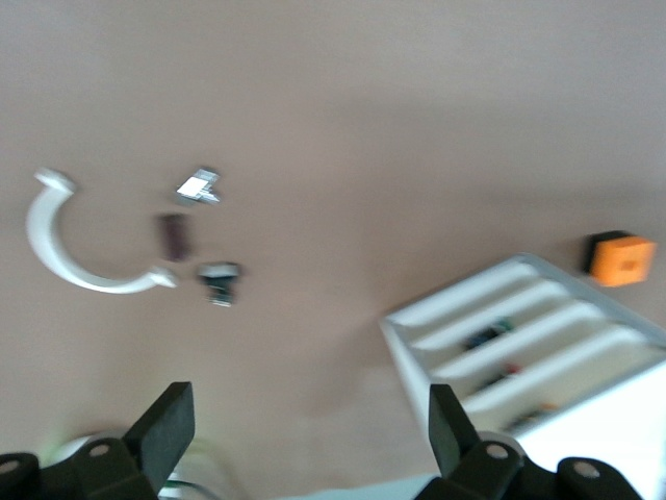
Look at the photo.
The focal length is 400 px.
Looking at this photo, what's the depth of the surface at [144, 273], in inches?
The surface at [144, 273] lies at roughly 22.4 in from the camera.
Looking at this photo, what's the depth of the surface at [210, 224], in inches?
The surface at [210, 224] lies at roughly 22.2 in from the camera.
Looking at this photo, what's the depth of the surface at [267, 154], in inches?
The surface at [267, 154] lies at roughly 21.3 in from the camera.
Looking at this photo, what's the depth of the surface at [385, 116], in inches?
The surface at [385, 116] lies at roughly 21.9 in from the camera.
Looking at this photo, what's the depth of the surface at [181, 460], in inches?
The surface at [181, 460] lies at roughly 29.1 in from the camera.
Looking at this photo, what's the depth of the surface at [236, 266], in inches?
The surface at [236, 266] lies at roughly 23.6 in from the camera.
